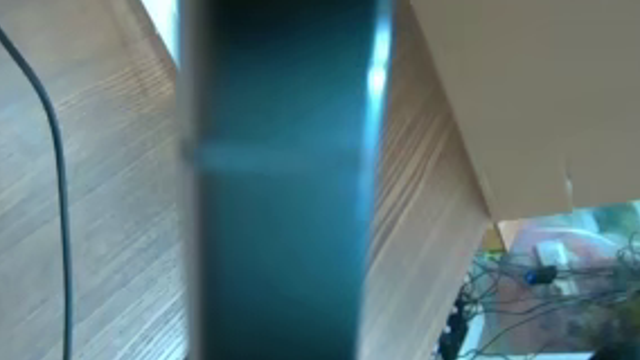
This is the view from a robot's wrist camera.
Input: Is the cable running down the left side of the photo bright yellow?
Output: No, that cable is dark, not bright yellow.
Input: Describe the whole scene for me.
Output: A blurry, dark teal object with a shiny edge fills the middle of the view, in front of a wood-grain surface. A plain beige panel is at the upper right, and a messy patch of thin wires and small items shows at the lower right.
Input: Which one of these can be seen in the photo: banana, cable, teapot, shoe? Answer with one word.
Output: Cable
Input: What's the distance from my viewpoint to the spot at (x=616, y=259)?
Output: approximately 253.3cm
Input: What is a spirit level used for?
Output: A spirit level is used to check whether a surface is perfectly horizontal or vertical.
Input: Of the point located at (x=289, y=122) and the spot at (x=573, y=203), which sits deeper in the scene?
Output: the spot at (x=573, y=203)
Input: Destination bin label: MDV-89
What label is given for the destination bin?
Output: The destination bin label is MDV-89.
Input: For the spot at (x=605, y=246) and the spot at (x=487, y=185), whose distance to the camera is larger?
Output: the spot at (x=605, y=246)
